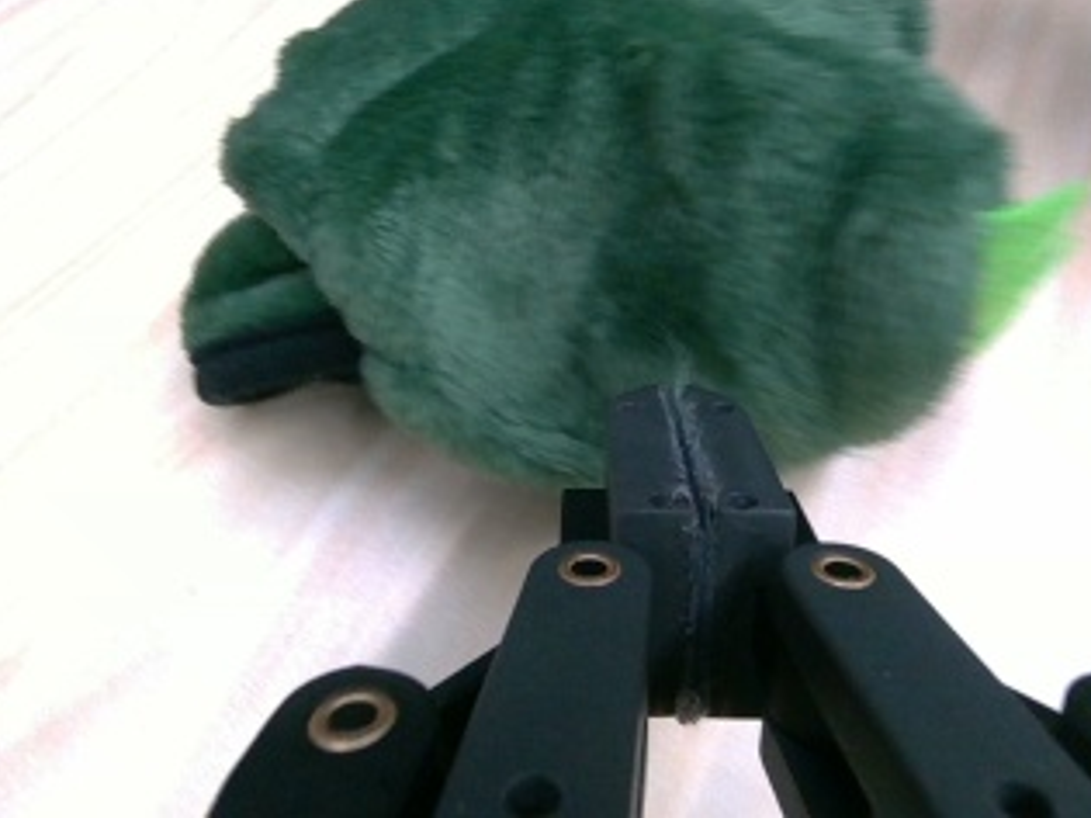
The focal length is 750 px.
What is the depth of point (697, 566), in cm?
7.7
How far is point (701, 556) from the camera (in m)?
0.077
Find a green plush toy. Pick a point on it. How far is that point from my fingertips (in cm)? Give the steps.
Where the fingertips would meet: pixel (667, 452), depth ≈ 11.4 cm
Green plush toy: pixel (600, 188), depth ≈ 11.3 cm
Ahead = object depth - fingertip depth = 11.3 - 11.4 = -0.1 cm
Right of the fingertips ≈ -1.0 cm
Down from the fingertips ≈ -4.0 cm
Distance = √(ahead² + right² + down²) = √((-0.1)² + (-1.0)² + (-4.0)²) = 4.1 cm
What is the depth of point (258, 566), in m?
0.140
